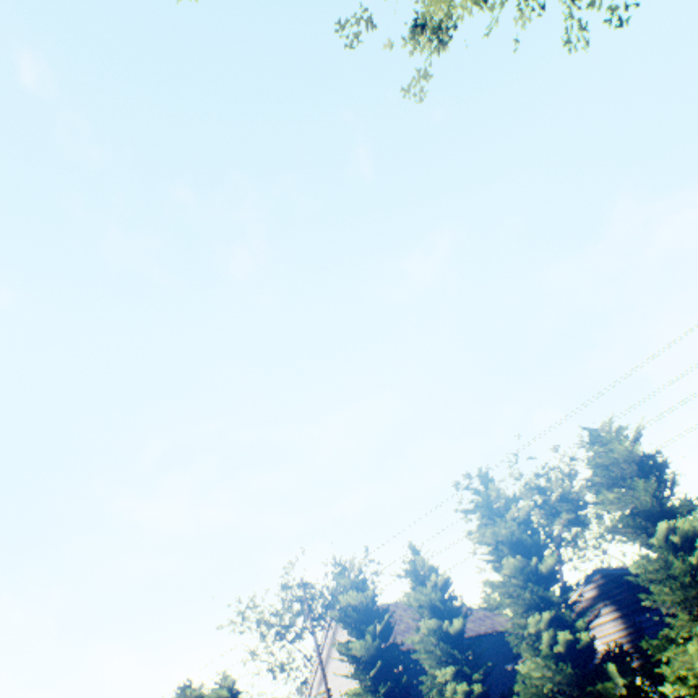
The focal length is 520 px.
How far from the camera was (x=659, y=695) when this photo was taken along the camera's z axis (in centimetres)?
1694

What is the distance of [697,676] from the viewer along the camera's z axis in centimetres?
1468

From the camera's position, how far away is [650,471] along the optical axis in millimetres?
17980

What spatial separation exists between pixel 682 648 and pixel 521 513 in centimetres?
725

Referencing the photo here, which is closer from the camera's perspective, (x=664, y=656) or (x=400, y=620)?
(x=664, y=656)

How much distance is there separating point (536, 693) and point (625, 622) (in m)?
5.30

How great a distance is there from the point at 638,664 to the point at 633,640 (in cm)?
195

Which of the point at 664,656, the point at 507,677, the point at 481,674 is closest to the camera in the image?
the point at 664,656

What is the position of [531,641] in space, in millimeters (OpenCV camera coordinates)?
(6966, 11294, 18455)

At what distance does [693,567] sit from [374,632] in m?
16.2

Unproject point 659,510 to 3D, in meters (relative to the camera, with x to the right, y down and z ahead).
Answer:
(10.51, 5.61, 16.91)

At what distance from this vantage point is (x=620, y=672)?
16.9 meters

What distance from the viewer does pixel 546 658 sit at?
1817 centimetres

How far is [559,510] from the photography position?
38803mm

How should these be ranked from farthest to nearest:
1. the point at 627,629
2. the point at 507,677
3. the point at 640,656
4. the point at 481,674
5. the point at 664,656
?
the point at 507,677 → the point at 481,674 → the point at 627,629 → the point at 640,656 → the point at 664,656

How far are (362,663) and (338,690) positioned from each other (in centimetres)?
1115

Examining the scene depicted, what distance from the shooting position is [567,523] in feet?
149

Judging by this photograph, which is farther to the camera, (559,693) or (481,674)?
(481,674)

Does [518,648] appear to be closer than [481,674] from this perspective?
Yes

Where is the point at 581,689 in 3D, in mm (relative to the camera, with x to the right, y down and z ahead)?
(8543, 12574, 17529)

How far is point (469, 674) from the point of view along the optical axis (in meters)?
21.4

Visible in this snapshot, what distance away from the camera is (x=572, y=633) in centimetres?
1805

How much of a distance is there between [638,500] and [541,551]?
4.93m
